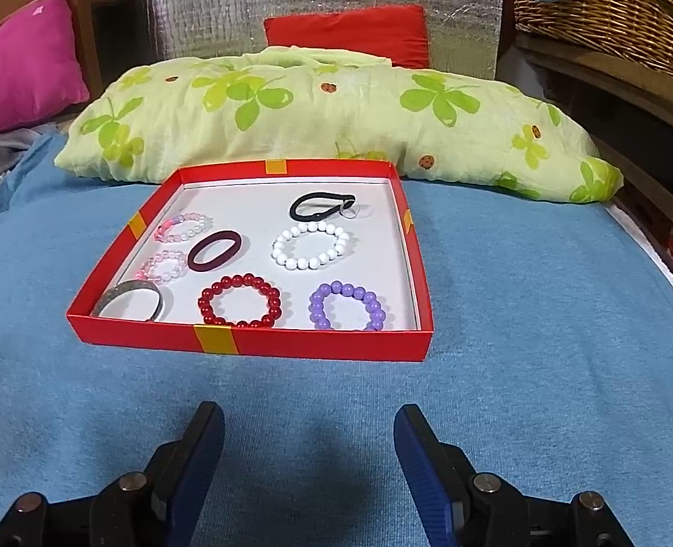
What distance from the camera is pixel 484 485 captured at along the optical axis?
2.76 inches

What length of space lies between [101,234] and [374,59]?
0.605m

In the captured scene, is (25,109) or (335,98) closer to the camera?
(335,98)

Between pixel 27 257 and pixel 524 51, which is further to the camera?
pixel 524 51

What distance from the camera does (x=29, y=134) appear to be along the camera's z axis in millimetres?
574

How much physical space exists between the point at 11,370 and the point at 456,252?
41.3 cm

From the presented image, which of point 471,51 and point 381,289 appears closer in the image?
point 381,289

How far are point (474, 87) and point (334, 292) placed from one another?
362 millimetres

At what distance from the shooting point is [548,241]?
0.374 m

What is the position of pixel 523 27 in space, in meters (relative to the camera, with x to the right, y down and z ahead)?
(0.417, -0.548, 0.616)

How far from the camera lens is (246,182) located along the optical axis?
1.437 feet

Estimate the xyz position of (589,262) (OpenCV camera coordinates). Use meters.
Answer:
(0.284, -0.020, 0.350)

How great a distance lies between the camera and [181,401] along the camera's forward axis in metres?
0.209

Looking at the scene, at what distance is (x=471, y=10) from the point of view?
757 millimetres

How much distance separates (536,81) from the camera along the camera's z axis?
0.889m

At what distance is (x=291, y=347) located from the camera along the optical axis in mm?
234

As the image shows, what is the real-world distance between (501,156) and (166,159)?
0.421m

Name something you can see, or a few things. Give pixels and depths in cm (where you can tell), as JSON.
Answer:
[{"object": "green floral pillow", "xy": [330, 120], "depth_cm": 41.4}, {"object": "black hair tie", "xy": [320, 206]}, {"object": "red tray", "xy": [250, 340], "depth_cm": 23.0}, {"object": "maroon band", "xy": [212, 250]}, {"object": "wicker basket", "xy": [603, 10]}, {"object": "silver bangle", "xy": [131, 302]}]
